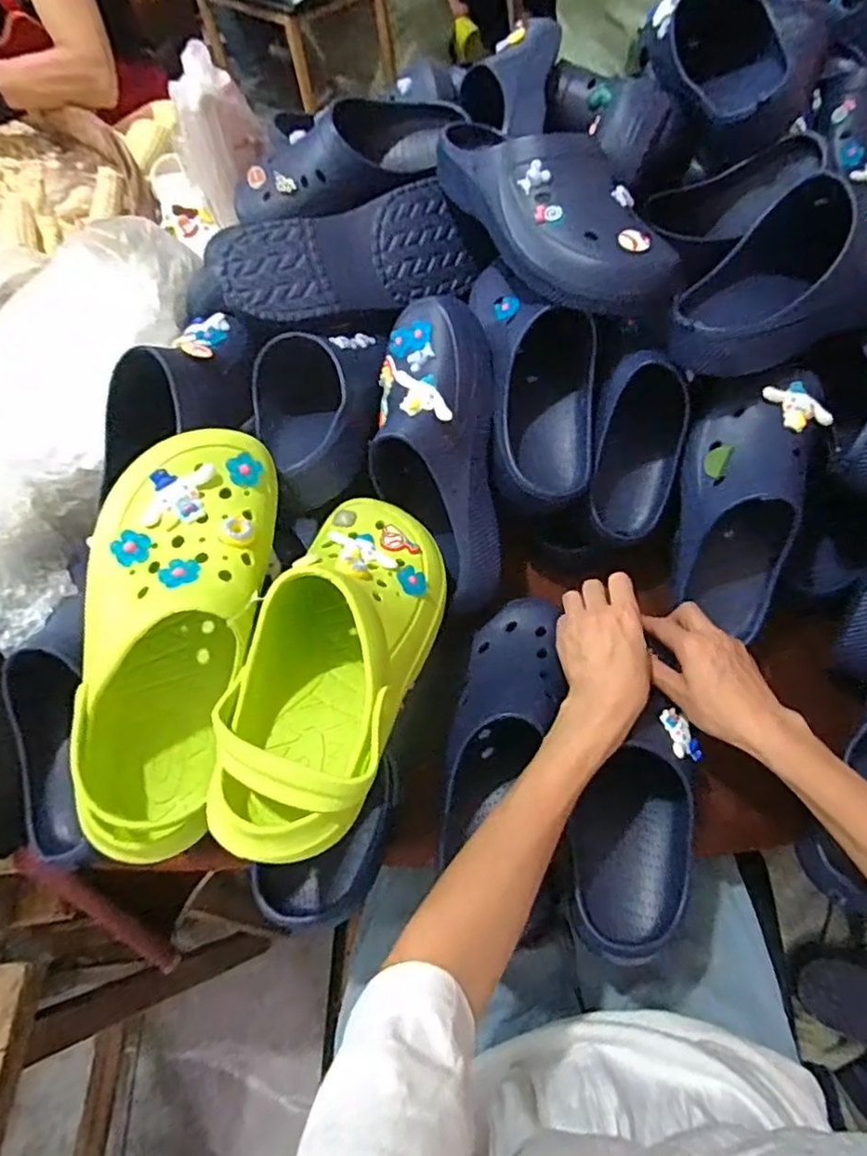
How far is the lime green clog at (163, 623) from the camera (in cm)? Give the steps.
Endpoints: (191, 430), (149, 866)
Physical size ≈ 29.9 cm
Size in the image = √((191 - 149)² + (866 - 430)²) = 438 px
Focal length ≈ 620 px
Depth = focal length · physical size / size in the image = 620 · 29.9 / 438 = 42.3 cm
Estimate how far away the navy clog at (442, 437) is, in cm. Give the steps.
Endpoints: (440, 296), (454, 615)
Physical size ≈ 28.1 cm
Size in the image = √((454 - 440)² + (615 - 296)²) = 319 px
Depth = focal length · physical size / size in the image = 620 · 28.1 / 319 = 54.6 cm
